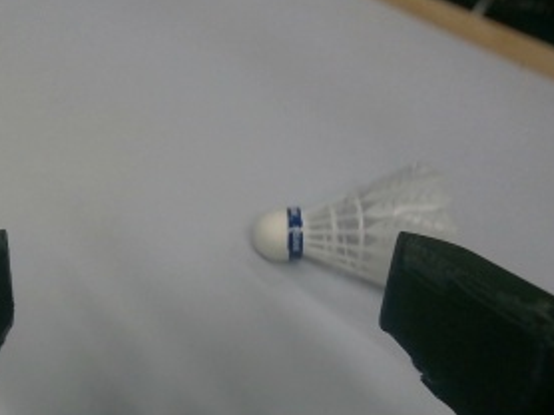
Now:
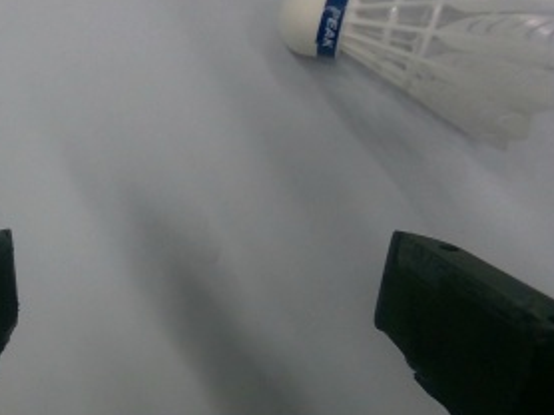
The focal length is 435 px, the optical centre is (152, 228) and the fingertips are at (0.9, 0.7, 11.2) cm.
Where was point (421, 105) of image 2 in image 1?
[371, 284]
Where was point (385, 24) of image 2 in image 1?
[331, 231]
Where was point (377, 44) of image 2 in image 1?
[331, 244]
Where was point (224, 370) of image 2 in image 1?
out of view
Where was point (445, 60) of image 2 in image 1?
[378, 246]
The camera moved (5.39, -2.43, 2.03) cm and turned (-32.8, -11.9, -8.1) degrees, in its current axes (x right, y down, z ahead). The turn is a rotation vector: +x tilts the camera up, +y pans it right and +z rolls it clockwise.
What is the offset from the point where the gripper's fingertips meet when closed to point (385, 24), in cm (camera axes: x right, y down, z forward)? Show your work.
Match in image 1: (331, 231)
Lens distortion: small
Corrected for the turn = (331, 231) rotated by (32.8, 11.9, 8.1) degrees = (514, -22)
Shift in x = 514 - 385 = 129 px
Pixels from centre = 514 - 152 = 362 px
Depth = (focal length * move right - pixels from centre * move ahead) / shift = (435 * 5.39 - 362 * 2.03) / 129 = (2344.65 - 734.86) / 129 = 1609.79 / 129 = 12.5 cm
Right of the camera = (x - centre x) * depth / focal length = (385 - 152) * 12.5 / 435 = 6.7 cm
Down from the camera = (y - centre y) * depth / focal length = (24 - 228) * 12.5 / 435 = -5.9 cm
From the fingertips = (right, down, depth) - fingertips = (6.7, -5.9, 12.5) - (0.9, 0.7, 11.2) = (5.8, -6.6, 1.3) cm
Is that point where the fingertips would close? no
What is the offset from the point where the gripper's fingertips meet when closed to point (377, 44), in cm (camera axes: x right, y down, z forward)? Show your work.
Match in image 1: (331, 244)
Lens distortion: small
Corrected for the turn = (331, 244) rotated by (32.8, 11.9, 8.1) degrees = (505, -3)
Shift in x = 505 - 377 = 128 px
Pixels from centre = 505 - 152 = 353 px
Depth = (focal length * move right - pixels from centre * move ahead) / shift = (435 * 5.39 - 353 * 2.03) / 128 = (2344.65 - 716.59) / 128 = 1628.06 / 128 = 12.7 cm
Right of the camera = (x - centre x) * depth / focal length = (377 - 152) * 12.7 / 435 = 6.6 cm
Down from the camera = (y - centre y) * depth / focal length = (44 - 228) * 12.7 / 435 = -5.4 cm
From the fingertips = (right, down, depth) - fingertips = (6.6, -5.4, 12.7) - (0.9, 0.7, 11.2) = (5.7, -6.1, 1.5) cm
Is that point where the fingertips would close? no
